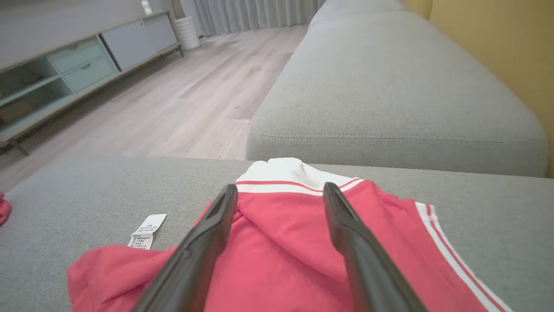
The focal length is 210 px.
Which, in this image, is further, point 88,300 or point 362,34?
point 362,34

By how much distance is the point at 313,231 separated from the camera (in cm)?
18.9

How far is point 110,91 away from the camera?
6.739ft

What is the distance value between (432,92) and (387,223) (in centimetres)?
34.7

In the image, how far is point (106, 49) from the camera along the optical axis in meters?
1.732

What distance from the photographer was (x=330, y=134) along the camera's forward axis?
0.399 metres

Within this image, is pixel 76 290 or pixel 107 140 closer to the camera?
pixel 76 290

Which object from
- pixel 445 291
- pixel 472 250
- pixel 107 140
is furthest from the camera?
pixel 107 140

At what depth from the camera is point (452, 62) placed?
490 millimetres

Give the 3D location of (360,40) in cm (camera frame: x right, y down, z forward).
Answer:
(27.9, -44.5, 70.1)

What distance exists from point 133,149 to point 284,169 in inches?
47.82

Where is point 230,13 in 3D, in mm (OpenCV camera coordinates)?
(-683, -2336, 3056)

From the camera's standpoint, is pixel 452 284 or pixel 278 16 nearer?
pixel 452 284

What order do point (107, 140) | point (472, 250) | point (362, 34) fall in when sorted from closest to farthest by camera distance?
point (472, 250) → point (362, 34) → point (107, 140)

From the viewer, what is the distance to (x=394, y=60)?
525 mm

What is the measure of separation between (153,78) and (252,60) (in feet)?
3.306

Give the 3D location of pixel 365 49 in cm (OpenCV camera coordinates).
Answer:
(25.9, -36.5, 61.9)

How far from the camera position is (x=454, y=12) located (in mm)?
753

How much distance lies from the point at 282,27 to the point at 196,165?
3.306m

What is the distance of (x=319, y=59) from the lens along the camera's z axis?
62.7 centimetres

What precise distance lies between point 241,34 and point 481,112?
339.1 centimetres

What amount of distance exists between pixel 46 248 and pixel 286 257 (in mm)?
294

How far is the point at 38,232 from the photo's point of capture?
0.880 ft
